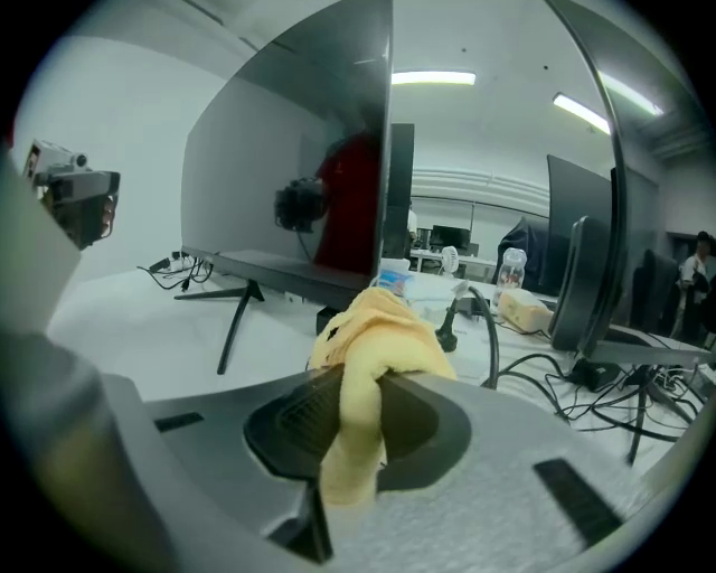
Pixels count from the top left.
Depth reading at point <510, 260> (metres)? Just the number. 0.38
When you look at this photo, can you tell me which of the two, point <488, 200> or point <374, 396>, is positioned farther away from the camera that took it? point <488, 200>
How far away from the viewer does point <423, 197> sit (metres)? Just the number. 3.01
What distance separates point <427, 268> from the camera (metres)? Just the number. 3.27
